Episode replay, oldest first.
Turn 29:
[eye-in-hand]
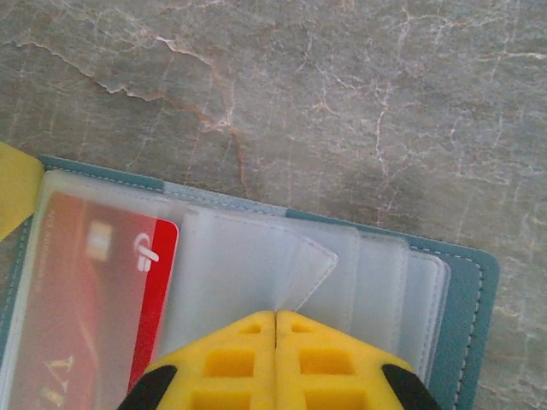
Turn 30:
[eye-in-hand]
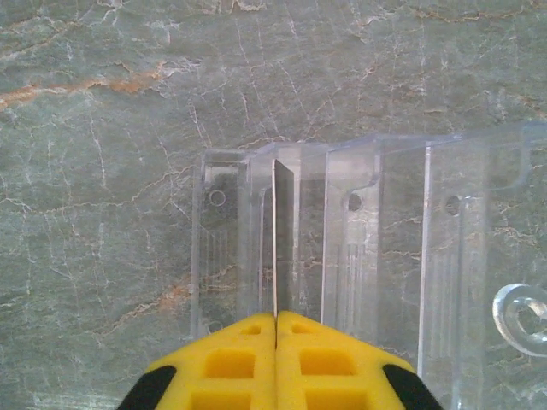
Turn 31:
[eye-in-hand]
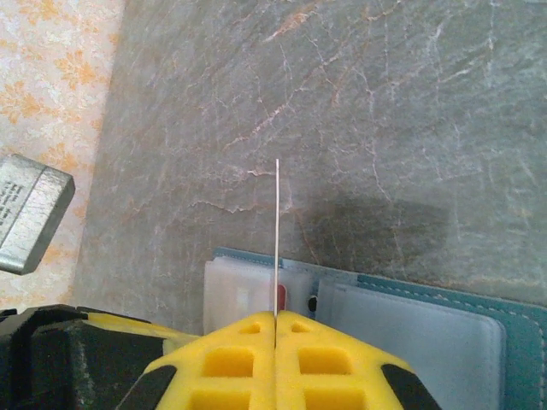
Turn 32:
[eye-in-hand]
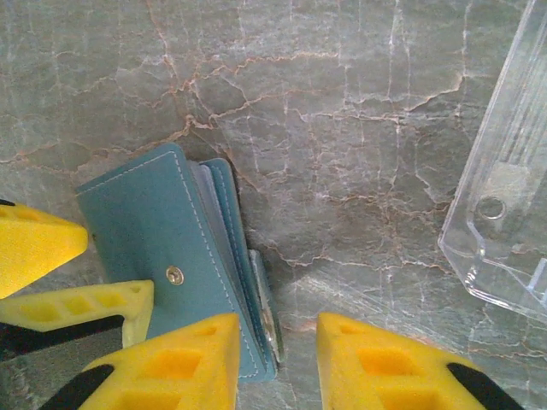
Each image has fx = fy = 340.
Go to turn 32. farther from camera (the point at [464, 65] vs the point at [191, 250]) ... the point at [191, 250]
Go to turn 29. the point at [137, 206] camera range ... 0.11m
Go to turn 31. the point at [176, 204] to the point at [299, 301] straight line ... 0.15m
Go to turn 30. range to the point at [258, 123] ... 0.16m
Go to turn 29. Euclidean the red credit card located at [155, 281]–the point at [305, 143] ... 0.07m
